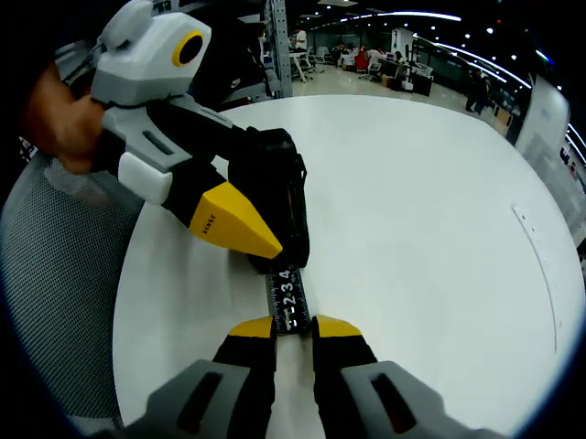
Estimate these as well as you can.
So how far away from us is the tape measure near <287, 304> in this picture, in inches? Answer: Its depth is about 4.7 in.
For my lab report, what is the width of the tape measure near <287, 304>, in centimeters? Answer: Around 2.4 cm across.
